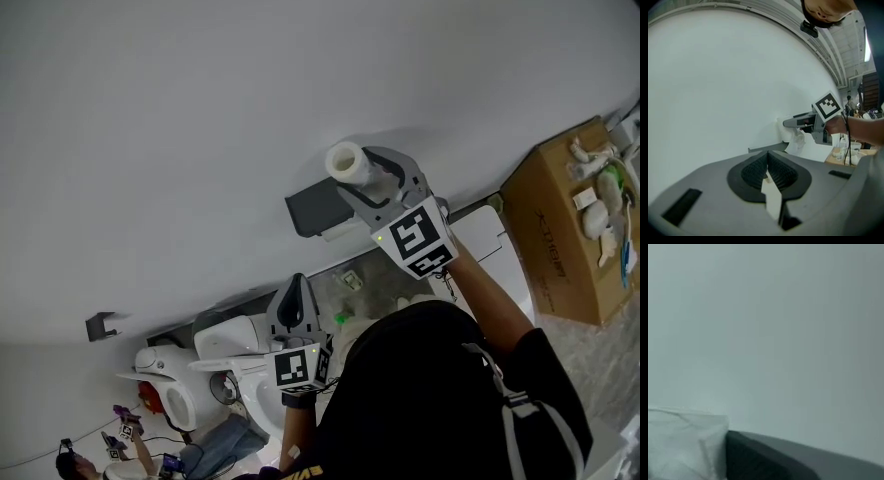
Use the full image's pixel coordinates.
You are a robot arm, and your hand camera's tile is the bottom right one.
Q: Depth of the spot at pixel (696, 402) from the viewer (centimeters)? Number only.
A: 13.8
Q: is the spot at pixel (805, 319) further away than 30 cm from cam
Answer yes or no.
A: no
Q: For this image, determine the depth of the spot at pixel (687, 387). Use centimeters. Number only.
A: 14.0
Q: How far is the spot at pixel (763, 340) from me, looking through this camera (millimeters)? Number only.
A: 143
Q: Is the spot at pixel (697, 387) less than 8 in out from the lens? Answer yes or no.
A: yes
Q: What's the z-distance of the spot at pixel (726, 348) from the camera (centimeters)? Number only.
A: 14.4
